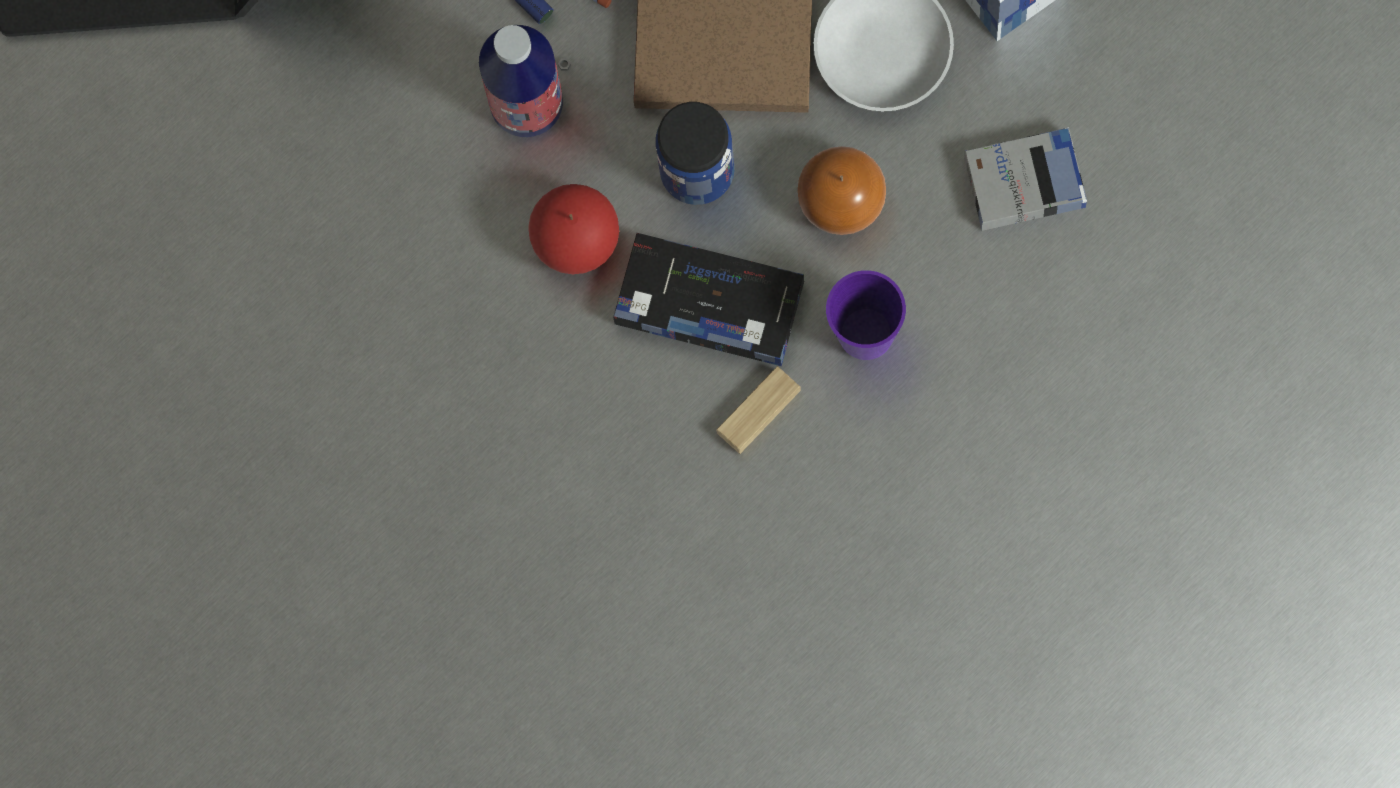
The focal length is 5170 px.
Taking depth into account, what's the distance between the block located at (758, 410) and the bowl located at (883, 50)?
Approximately 0.34 meters.
How far away does the box located at (708, 299) sit from the point where this was shot?
Approximately 4.41 meters.
Say whether pixel (73, 363) is located less than 6 meters from the camera that shot this.
Yes.
the depth at the bowl located at (883, 50)?
Approximately 4.48 meters.
Report the depth value at the block located at (758, 410).
Approximately 4.40 meters.
What's the range from the camera to the jar located at (695, 153)?
Approximately 4.35 meters.
